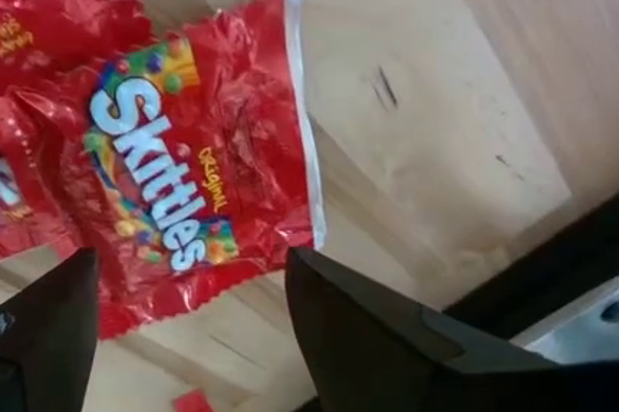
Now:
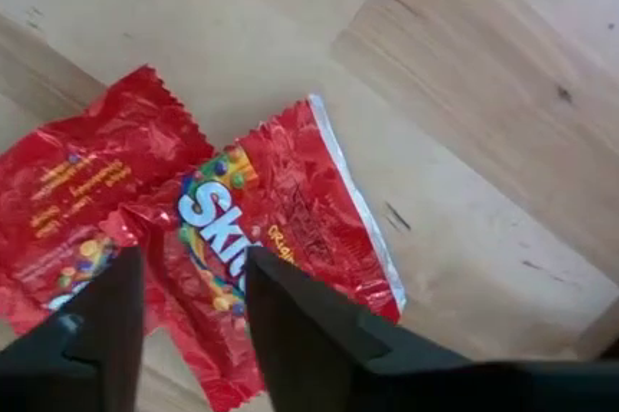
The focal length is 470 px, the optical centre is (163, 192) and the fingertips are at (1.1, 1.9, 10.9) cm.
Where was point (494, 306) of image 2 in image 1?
[452, 202]
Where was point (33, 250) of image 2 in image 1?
out of view
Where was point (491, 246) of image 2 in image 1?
[472, 134]
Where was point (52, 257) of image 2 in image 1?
out of view
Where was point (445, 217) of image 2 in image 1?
[437, 95]
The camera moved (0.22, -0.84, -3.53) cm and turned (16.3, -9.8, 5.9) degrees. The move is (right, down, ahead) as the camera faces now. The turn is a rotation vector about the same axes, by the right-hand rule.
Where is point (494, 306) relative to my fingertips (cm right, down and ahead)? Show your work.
Same point in image 1: (452, 202)
Lens distortion: small
Corrected for the turn = (452, 202) rotated by (-16.3, 9.8, -5.9) degrees = (600, 311)
Disparity in x = 600 - 494 = 106 px
Pixels from centre = 600 - 163 = 437 px
Depth = (focal length · move right - pixels from centre · move ahead) / disparity = (470 · 0.22 - 437 · (-3.53)) / 106 = (103.4 - (-1542.61)) / 106 = 1646.01 / 106 = 15.5 cm
Right of the camera ≈ 11.1 cm
Down from the camera ≈ 3.8 cm
From the fingertips = (right, down, depth) - fingertips = (11.1, 3.8, 15.5) - (1.1, 1.9, 10.9) = (10.0, 1.9, 4.6) cm
Between the fingers? no
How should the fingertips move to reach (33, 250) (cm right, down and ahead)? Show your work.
Same point in image 1: out of view, so can't triangulate
Depth by eye ≈ 14.1 cm
Right of the camera = (x - centre x) · depth / focal length = (33 - 163) · 14.1 / 470 = -3.9 cm
Down from the camera = (y - centre y) · depth / focal length = (250 - 192) · 14.1 / 470 = 1.7 cm
From the fingertips = (right, down, depth) - fingertips = (-3.9, 1.7, 14.1) - (1.1, 1.9, 10.9) = (-5.0, -0.2, 3.2) cm
Between the fingers? no
